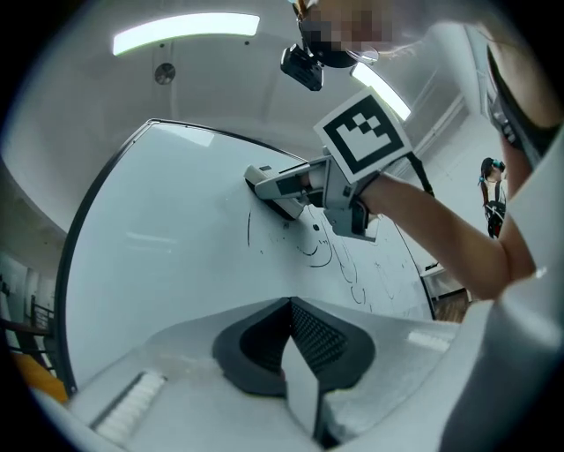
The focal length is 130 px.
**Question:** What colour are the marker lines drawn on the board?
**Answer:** The marker lines are black.

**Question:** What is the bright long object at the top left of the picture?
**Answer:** It is a ceiling light.

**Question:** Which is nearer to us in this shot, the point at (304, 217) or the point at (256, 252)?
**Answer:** the point at (256, 252)

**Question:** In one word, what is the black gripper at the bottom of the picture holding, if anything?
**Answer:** Nothing

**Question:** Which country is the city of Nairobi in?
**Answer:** Nairobi is in Kenya.

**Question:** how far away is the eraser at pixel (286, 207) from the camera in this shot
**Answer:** 20.4cm

